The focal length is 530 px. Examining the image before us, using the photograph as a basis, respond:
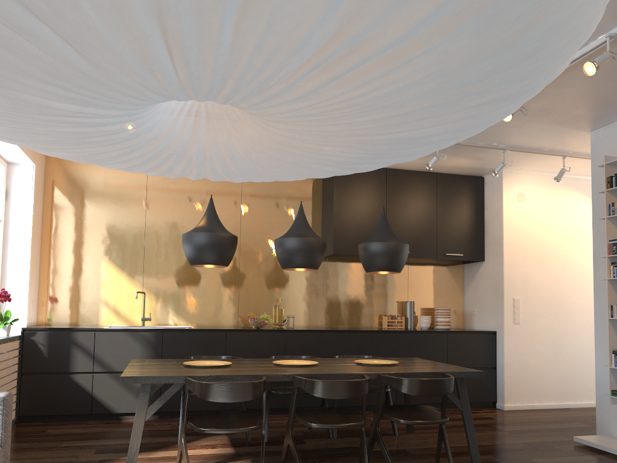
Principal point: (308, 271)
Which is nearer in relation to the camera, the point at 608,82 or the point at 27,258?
the point at 608,82

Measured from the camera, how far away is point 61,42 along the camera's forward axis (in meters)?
0.72

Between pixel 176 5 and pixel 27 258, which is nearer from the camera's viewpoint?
pixel 176 5

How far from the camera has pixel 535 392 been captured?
618cm

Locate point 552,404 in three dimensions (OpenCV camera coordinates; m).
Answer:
(2.84, 1.55, 6.21)

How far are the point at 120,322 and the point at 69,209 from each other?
1345mm

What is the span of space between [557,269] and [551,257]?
163 millimetres

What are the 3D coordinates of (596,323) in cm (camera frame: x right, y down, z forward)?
(260, 47, 481)

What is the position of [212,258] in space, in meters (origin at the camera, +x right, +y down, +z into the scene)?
(-0.69, -0.09, 3.83)

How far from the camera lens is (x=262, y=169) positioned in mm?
1312

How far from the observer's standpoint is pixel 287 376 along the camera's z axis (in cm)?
349

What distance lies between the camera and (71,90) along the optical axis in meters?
0.85

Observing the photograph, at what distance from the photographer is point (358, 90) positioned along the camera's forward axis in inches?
33.2

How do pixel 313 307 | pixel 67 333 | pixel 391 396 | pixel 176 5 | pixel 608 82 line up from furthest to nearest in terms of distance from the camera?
pixel 313 307
pixel 391 396
pixel 67 333
pixel 608 82
pixel 176 5

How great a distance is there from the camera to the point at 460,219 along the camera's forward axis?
6486 millimetres

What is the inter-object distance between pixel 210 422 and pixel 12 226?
10.8 feet

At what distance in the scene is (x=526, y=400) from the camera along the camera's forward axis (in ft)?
20.2

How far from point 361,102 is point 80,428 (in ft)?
15.6

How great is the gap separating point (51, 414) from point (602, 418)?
5012 millimetres

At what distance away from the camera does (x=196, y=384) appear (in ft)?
10.3

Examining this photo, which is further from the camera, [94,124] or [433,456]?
[433,456]

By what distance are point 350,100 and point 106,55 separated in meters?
0.37

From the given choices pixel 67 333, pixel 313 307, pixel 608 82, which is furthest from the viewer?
pixel 313 307
